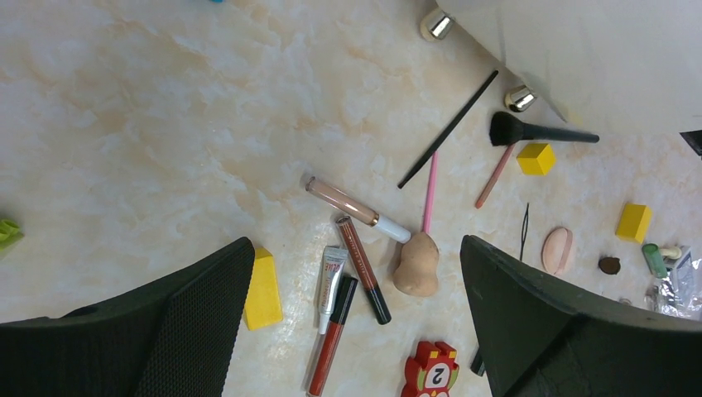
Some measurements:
Prompt: Please verify whether the lens is less than 40 cm from the spot at (636, 301).
Response: no

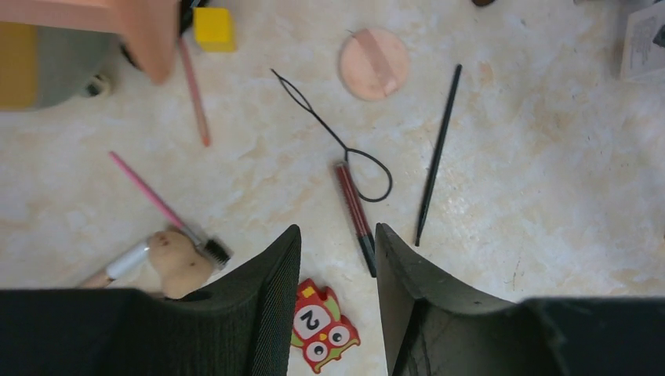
Prompt: Please verify whether the lens is less than 67 cm from the spot at (89, 156).
Response: yes

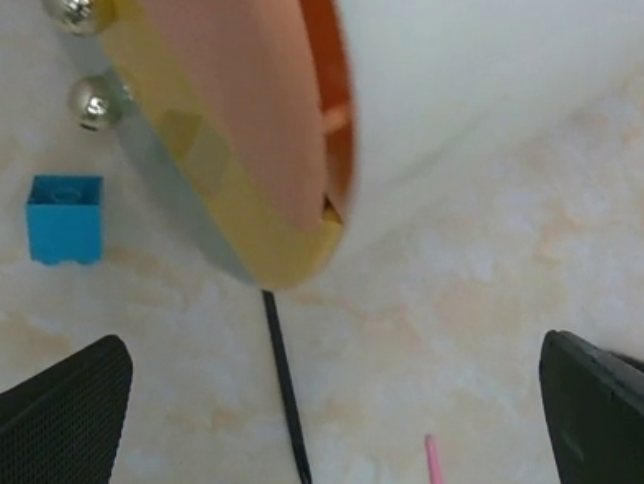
Prompt: Please verify whether the lens is less than 10 cm from the spot at (377, 225).
Response: no

